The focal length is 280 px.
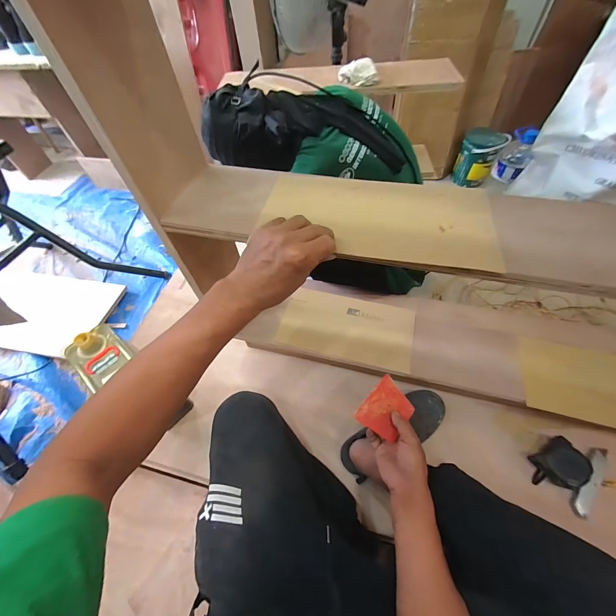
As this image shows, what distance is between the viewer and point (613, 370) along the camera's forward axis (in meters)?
0.633

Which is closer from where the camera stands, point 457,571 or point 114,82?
point 114,82

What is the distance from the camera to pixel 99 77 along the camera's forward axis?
0.295m

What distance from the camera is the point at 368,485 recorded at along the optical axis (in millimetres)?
586

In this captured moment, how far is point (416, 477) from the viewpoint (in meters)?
0.420

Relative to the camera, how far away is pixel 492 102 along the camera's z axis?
1331 millimetres

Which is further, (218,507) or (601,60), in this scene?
(601,60)

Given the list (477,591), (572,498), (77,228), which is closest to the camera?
(477,591)

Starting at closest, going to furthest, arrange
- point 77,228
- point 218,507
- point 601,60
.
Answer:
point 218,507 < point 601,60 < point 77,228

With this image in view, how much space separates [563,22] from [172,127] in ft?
5.969

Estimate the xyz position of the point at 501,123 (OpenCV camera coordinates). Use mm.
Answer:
(1039, -987, 1482)

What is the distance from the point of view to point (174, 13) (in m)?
1.254

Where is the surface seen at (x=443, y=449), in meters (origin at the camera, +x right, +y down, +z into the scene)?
(0.295, 0.308, 0.604)

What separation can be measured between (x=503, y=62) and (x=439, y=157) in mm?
456

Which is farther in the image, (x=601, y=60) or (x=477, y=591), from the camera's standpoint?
(x=601, y=60)

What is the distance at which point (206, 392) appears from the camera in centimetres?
75.2

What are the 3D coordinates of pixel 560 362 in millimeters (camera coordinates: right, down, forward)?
(658, 143, 721)

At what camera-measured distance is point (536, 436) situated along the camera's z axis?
0.613 metres

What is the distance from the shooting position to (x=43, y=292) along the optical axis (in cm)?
99.6

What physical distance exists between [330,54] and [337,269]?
938 millimetres

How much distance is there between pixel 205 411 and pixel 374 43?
171.3 centimetres

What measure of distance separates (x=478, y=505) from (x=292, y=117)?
0.804m

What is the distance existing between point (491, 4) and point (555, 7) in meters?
0.412
